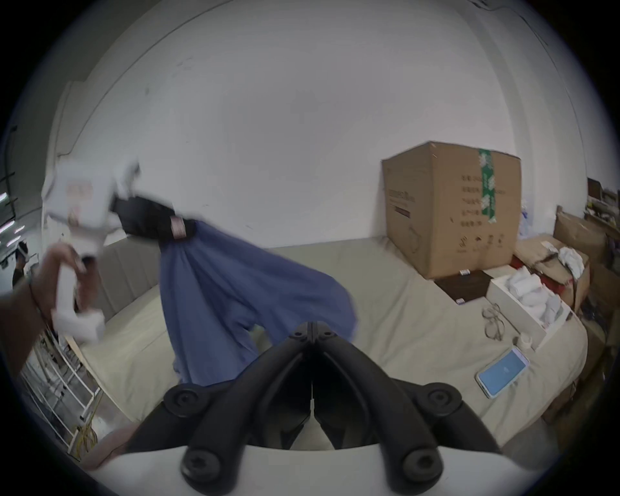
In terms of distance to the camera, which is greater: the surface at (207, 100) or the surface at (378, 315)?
the surface at (207, 100)
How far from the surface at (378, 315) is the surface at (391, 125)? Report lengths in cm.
111.6 cm
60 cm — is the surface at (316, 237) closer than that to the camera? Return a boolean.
false
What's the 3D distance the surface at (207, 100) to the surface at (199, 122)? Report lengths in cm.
19.2 cm
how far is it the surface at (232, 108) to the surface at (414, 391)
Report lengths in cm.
150.0 cm
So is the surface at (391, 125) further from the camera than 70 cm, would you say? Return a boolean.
true
